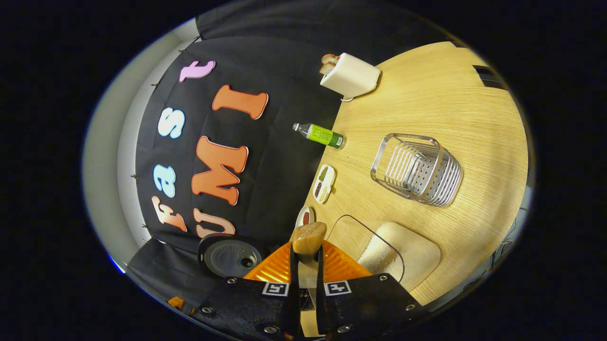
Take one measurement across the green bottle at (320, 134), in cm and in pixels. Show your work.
Physical span ≈ 19.9 cm
Edge pixels: (293, 125), (343, 143)
Apparent span = √((343 - 293)² + (143 - 125)²) = 53 px
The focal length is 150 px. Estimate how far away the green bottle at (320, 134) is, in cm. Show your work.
Depth = focal length · physical span / apparent span = 150 · 19.9 / 53 = 56.3 cm
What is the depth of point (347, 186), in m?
0.471
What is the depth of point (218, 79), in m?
0.584
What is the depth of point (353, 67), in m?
0.328
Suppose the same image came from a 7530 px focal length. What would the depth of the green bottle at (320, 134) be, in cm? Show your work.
Depth = focal length · physical span / apparent span = 7530 · 19.9 / 53 = 2827.3 cm
